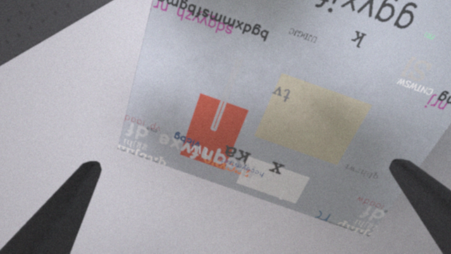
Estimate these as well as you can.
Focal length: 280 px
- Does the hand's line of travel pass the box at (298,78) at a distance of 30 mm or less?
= Nope.
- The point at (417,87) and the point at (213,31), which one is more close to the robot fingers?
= point at (213,31)
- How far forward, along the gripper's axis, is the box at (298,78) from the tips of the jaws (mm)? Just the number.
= 105
